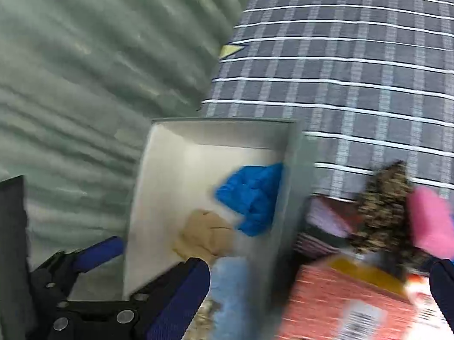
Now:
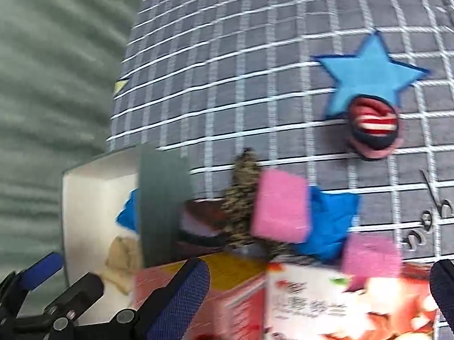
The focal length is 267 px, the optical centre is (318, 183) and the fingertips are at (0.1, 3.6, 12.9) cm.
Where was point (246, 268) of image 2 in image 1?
[384, 275]
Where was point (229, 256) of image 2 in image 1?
[355, 260]
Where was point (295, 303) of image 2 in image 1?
[425, 314]
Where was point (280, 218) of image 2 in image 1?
[446, 236]
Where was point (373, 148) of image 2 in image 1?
out of view
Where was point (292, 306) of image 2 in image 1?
[420, 316]
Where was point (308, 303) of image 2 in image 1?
[436, 315]
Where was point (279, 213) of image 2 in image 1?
[445, 231]
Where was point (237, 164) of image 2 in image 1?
[381, 172]
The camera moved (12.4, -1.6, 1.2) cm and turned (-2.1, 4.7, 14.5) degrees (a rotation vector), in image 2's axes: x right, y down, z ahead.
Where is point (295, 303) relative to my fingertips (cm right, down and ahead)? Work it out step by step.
Same point in image 1: (425, 314)
Lens distortion: too large to triangulate
Depth by eye ≈ 20.2 cm
Right of the camera ≈ -1.9 cm
Down from the camera ≈ 9.8 cm
From the fingertips = (right, down, depth) − fingertips = (-1.9, 9.8, 20.2) − (0.1, 3.6, 12.9) = (-2.0, 6.2, 7.3) cm
If I closed now, would that point be between the fingertips? no
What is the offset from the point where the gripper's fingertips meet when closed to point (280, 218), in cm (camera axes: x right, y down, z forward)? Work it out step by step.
Same point in image 1: (446, 236)
Lens distortion: too large to triangulate
Depth by eye ≈ 20.1 cm
Right of the camera = (x − centre x) × depth / focal length = (280 − 318) × 20.1 / 267 = -2.9 cm
Down from the camera = (y − centre y) × depth / focal length = (218 − 183) × 20.1 / 267 = 2.6 cm
From the fingertips = (right, down, depth) − fingertips = (-2.9, 2.6, 20.1) − (0.1, 3.6, 12.9) = (-3.0, -1.0, 7.2) cm
If I closed now, would that point be between the fingertips? no
